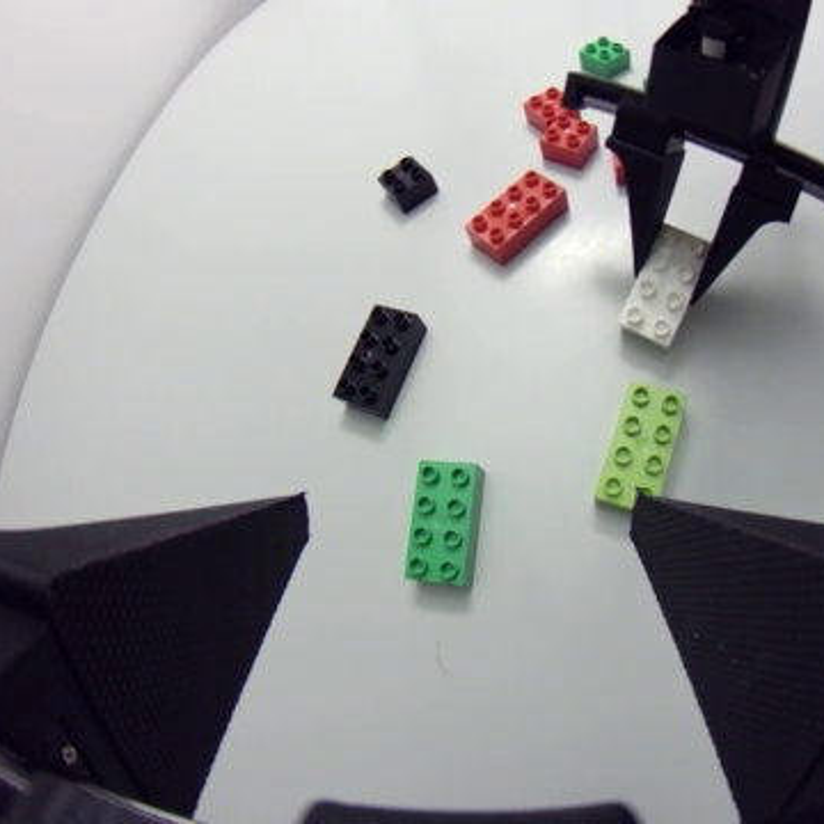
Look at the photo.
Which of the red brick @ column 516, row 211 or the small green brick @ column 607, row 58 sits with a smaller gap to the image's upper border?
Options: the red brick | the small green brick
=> the small green brick
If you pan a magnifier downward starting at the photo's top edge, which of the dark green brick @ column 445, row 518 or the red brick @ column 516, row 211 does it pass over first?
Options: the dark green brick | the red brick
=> the red brick
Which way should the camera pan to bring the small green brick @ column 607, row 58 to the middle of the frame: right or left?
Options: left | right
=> right
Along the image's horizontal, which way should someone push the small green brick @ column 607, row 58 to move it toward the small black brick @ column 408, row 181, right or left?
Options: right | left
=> left
